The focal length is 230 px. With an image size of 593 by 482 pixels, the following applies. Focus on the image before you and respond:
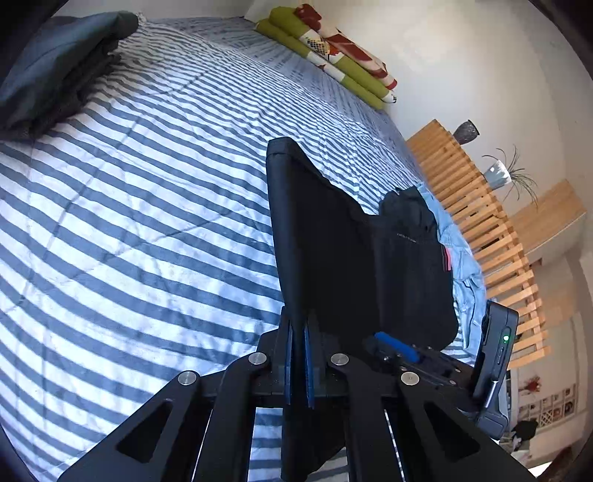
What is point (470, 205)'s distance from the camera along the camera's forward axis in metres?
0.814

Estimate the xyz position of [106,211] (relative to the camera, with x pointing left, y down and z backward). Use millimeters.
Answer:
(148, -33, -127)

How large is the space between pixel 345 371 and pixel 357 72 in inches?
55.84

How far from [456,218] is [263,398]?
1109mm

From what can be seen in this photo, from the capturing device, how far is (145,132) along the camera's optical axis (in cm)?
18.1

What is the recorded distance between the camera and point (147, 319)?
117 millimetres

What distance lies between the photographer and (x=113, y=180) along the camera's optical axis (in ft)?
0.455

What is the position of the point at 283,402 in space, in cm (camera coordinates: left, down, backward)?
(0.5, 4.8, -6.3)

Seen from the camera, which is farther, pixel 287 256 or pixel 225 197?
pixel 225 197

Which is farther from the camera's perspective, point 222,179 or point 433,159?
point 433,159

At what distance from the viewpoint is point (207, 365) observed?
0.413 feet

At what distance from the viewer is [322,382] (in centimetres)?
6.6

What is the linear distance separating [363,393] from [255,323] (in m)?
0.116

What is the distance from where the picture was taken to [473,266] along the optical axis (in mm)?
496

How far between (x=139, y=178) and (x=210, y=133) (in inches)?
4.62

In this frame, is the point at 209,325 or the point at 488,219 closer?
the point at 209,325

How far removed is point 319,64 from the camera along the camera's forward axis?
922 millimetres

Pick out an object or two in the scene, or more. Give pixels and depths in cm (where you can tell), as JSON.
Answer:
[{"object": "wooden slatted rail", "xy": [481, 222], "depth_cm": 75.1}, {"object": "pants", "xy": [315, 230]}]
